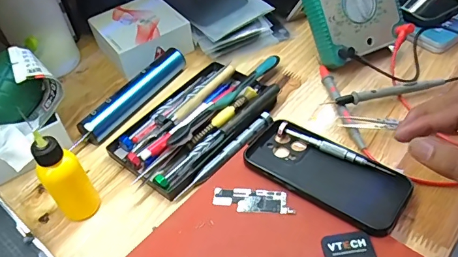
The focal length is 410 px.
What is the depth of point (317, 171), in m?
0.384
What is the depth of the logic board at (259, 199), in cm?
38.0
